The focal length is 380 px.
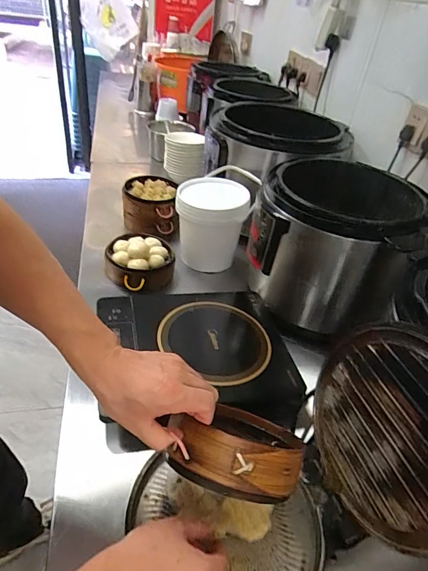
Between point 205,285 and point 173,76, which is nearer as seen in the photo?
point 205,285

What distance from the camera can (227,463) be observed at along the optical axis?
0.39 metres

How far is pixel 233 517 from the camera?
45.2 centimetres

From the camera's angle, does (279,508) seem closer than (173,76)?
Yes

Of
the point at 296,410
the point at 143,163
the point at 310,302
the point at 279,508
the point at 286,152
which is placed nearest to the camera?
the point at 279,508

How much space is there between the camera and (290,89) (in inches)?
60.67

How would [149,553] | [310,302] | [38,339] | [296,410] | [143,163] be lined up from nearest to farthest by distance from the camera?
[149,553] → [296,410] → [310,302] → [143,163] → [38,339]

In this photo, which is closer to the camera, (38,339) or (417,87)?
(417,87)

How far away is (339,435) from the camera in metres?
0.50

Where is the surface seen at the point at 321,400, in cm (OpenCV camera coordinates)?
(15.2, 16.4, 53.5)

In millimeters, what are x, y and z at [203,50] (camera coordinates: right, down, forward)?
(-67, -1454, 2381)

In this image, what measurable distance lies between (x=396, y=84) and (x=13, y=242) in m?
1.13

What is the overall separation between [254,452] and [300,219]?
43.8 centimetres

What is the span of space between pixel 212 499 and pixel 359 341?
276mm

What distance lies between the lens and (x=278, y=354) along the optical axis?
685mm

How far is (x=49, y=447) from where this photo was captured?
1.34 m

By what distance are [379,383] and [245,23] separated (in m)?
2.15

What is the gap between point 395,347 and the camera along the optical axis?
442mm

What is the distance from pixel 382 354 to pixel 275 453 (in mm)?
178

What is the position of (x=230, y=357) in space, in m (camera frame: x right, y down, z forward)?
(0.033, 0.149, 0.777)

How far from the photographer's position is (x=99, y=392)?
1.264 ft

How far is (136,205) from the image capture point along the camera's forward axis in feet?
3.42

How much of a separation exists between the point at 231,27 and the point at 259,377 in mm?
2169
